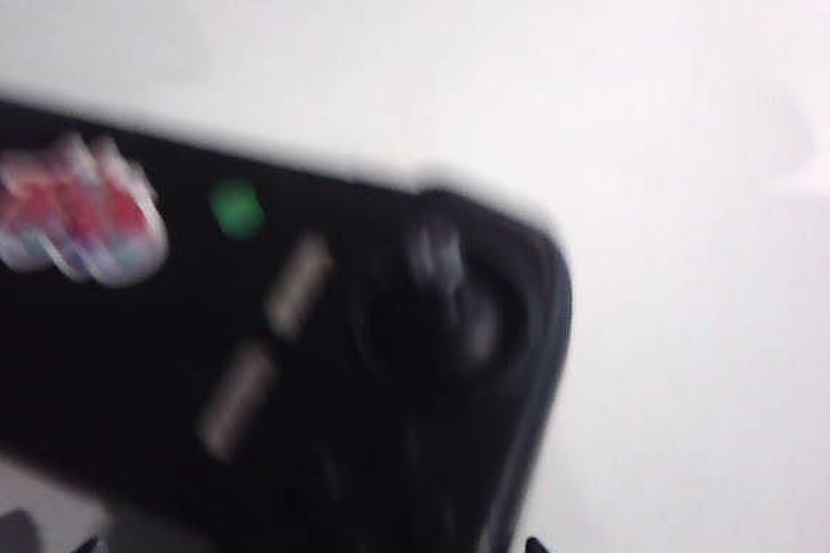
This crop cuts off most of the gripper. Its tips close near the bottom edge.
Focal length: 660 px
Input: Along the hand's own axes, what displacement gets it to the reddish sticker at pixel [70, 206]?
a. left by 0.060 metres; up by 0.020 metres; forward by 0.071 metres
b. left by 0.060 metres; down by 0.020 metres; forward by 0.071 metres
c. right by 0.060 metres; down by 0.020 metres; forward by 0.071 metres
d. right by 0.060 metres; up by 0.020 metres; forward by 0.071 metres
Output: a. left by 0.060 metres; up by 0.020 metres; forward by 0.071 metres
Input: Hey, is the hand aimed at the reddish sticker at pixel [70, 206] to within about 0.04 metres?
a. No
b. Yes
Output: a. No
